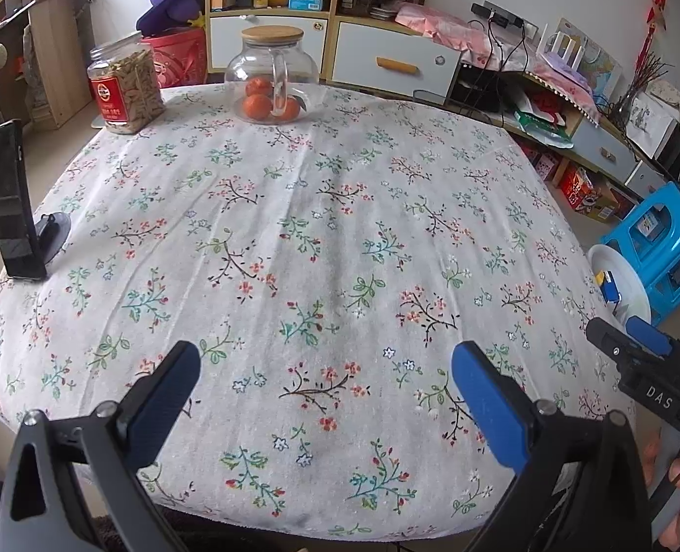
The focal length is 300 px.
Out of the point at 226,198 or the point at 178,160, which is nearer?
the point at 226,198

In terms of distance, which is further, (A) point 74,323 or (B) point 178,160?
(B) point 178,160

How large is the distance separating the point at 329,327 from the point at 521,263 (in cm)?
23.3

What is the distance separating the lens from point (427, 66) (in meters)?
0.710

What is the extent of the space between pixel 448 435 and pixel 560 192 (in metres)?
1.340

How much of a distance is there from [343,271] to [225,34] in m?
0.888

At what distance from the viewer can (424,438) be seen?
0.612 ft

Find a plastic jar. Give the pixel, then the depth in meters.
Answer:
(125,90), 0.282 meters

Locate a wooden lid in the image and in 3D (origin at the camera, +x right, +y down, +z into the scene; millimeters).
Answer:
(272,34), at (-82, -303, 283)

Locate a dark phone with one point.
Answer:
(10, 200)

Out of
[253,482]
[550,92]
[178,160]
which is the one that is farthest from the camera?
[550,92]

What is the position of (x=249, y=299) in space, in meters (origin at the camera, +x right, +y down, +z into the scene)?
(-0.069, 0.019, 0.225)

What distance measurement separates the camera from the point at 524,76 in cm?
68.0

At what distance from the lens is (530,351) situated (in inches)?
9.41

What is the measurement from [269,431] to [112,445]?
13.9 centimetres

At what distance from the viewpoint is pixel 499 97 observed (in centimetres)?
77.4

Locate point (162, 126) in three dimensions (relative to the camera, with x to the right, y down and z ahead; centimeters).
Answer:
(-25.7, -21.5, 34.4)

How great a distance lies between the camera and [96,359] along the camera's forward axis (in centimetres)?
16.9

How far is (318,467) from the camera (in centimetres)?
16.5

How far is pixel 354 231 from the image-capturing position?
0.942 ft
